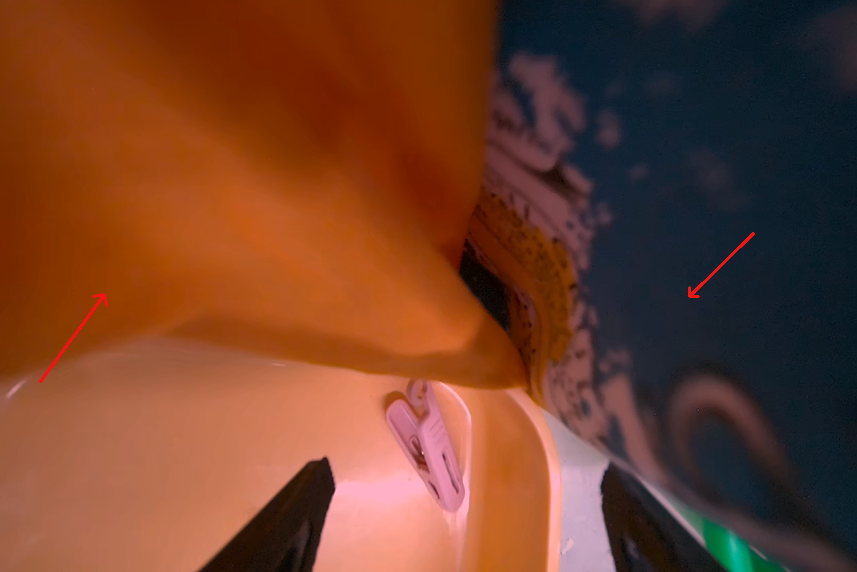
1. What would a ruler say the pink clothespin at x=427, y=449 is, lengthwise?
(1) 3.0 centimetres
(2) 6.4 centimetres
(2)
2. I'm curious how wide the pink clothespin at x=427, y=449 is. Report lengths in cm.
2.3 centimetres
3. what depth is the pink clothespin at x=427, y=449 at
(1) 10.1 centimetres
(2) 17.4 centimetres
(2)
